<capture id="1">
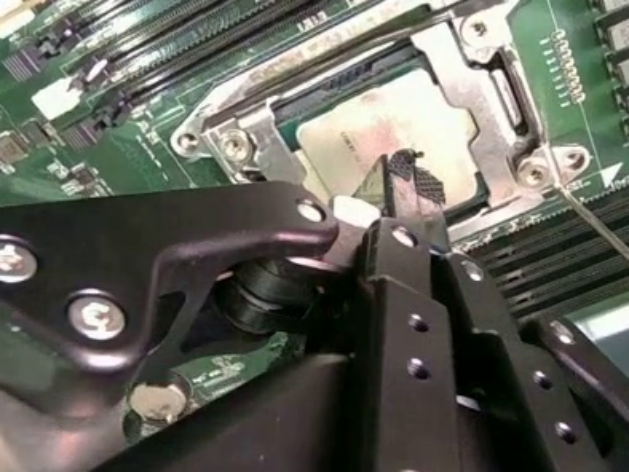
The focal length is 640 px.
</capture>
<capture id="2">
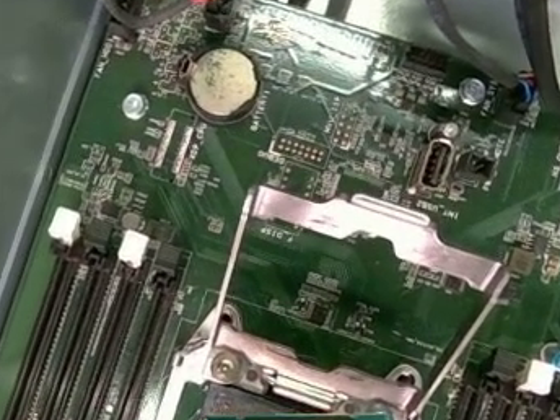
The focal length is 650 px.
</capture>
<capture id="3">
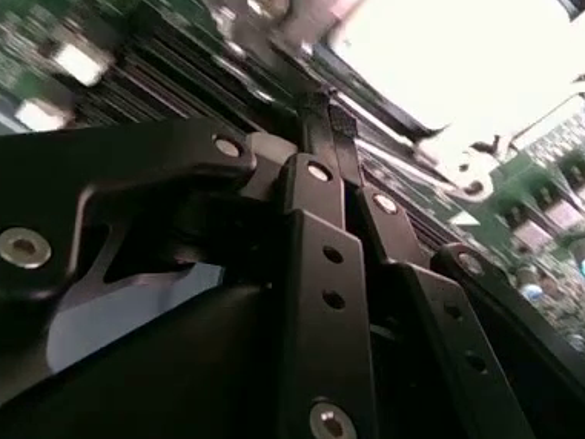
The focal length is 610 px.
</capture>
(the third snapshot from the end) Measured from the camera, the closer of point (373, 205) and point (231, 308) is point (231, 308).
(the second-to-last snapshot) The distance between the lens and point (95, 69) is 19.6 cm.
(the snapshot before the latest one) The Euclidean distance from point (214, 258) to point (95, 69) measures 6.8 cm.
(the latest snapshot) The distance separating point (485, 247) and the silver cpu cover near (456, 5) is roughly 8.6 cm.
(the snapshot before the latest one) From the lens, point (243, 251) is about 19.1 cm away.
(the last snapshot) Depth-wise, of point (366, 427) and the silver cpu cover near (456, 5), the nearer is point (366, 427).
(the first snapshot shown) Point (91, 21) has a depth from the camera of 15.3 cm.
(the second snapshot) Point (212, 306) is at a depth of 19.0 cm.
